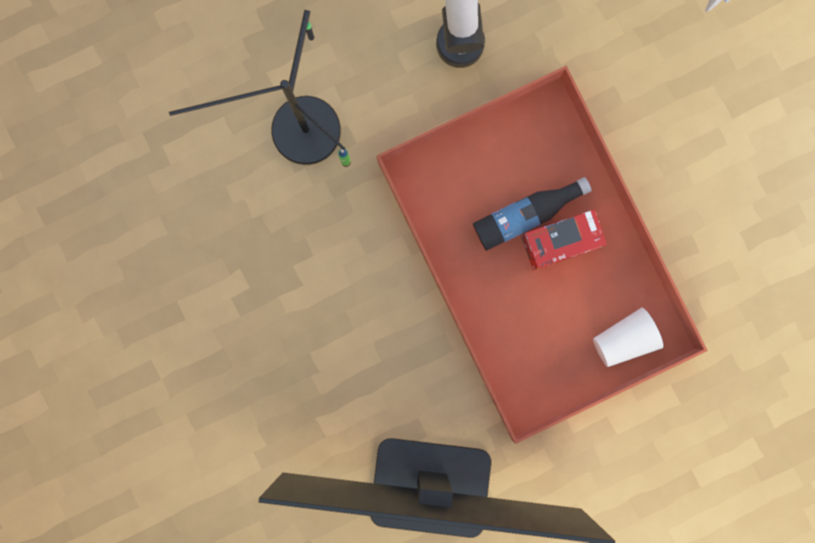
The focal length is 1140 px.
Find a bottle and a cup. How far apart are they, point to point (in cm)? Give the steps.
Bottle: pixel (526, 214), depth ≈ 214.8 cm
Cup: pixel (628, 338), depth ≈ 212.0 cm
Offset in the image plane ≈ 29.9 cm
Depth offset = 214.8 - 212.0 = 2.8 cm
Total distance = sqrt(offset in the image plane^2 + depth offset^2) = sqrt(29.9^2 + 2.8^2) = 30.0 cm
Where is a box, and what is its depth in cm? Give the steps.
Location: (564, 239)
Edges: (526, 252), (600, 227)
Apparent span = sqrt((600 - 526)^2 + (252 - 227)^2) = 78 px
Physical span ≈ 14.6 cm
Distance from the camera = focal length * physical span / apparent span = 1140 * 14.6 / 78 = 213.4 cm
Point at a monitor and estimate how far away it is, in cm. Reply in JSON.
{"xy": [433, 496], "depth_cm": 190.4}
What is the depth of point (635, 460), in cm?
218.7
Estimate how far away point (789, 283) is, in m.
2.208
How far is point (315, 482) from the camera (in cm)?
202.6
